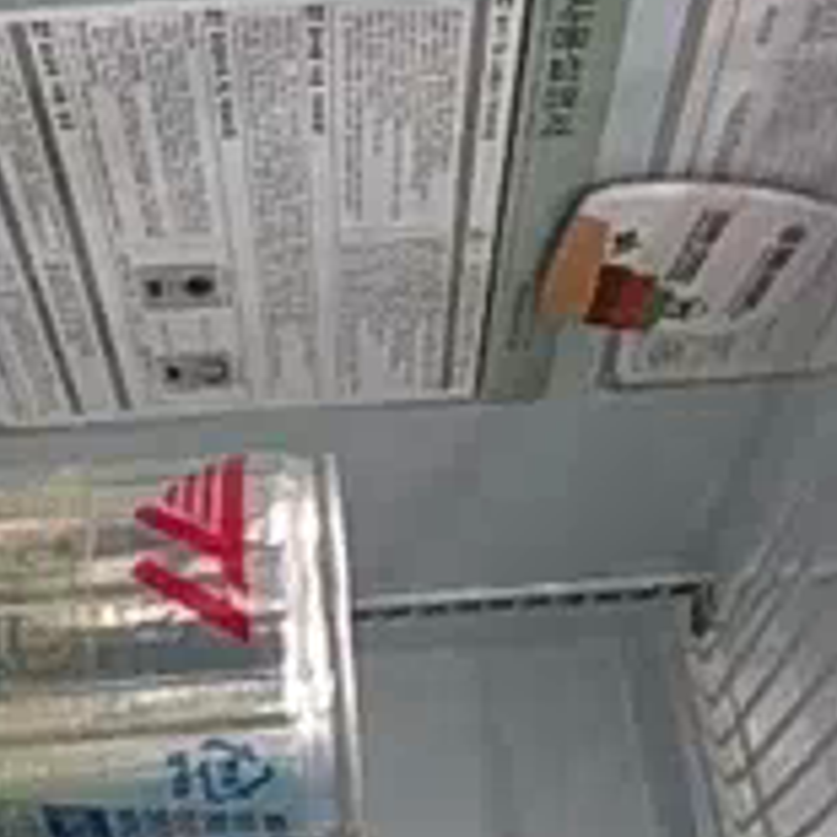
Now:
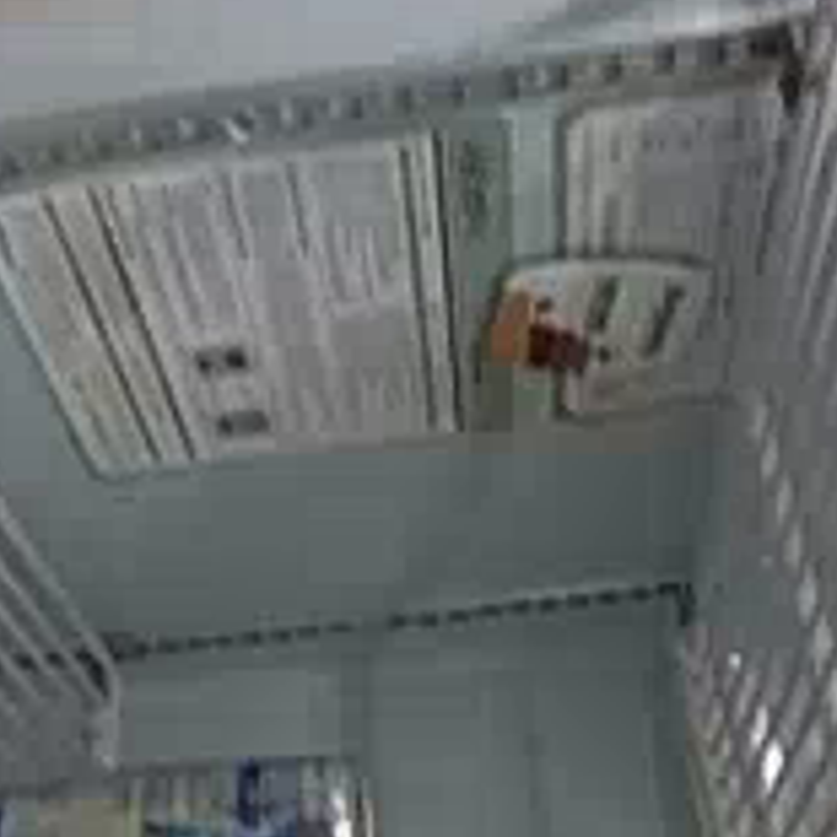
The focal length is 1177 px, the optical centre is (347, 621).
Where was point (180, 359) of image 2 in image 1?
[123, 277]
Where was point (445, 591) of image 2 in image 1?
[422, 581]
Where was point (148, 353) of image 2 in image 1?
[78, 267]
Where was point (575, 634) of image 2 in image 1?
[564, 634]
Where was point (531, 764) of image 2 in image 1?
[511, 788]
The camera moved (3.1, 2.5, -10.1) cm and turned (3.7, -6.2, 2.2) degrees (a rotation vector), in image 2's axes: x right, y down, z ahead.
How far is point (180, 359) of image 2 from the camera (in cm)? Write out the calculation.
Same point in image 1: (123, 277)
Lens distortion: small
Corrected for the turn = (123, 277) rotated by (-3.7, 6.2, -2.2) degrees = (244, 369)
Disparity in x = 244 - 180 = 64 px
Pixels from centre = 244 - 347 = -103 px
Depth = (focal length × move right - pixels from centre × move ahead) / disparity = (1177 × 3.1 - (-103) × (-10.1)) / 64 = (3648.7 - 1040.3) / 64 = 2608.4 / 64 = 40.8 cm
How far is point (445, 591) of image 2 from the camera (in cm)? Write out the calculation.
Same point in image 1: (422, 581)
Lens distortion: small
Corrected for the turn = (422, 581) rotated by (-3.7, 6.2, -2.2) degrees = (551, 652)
Disparity in x = 551 - 445 = 106 px
Pixels from centre = 551 - 347 = 204 px
Depth = (focal length × move right - pixels from centre × move ahead) / disparity = (1177 × 3.1 - 204 × (-10.1)) / 106 = (3648.7 - (-2060.4)) / 106 = 5709.1 / 106 = 53.9 cm
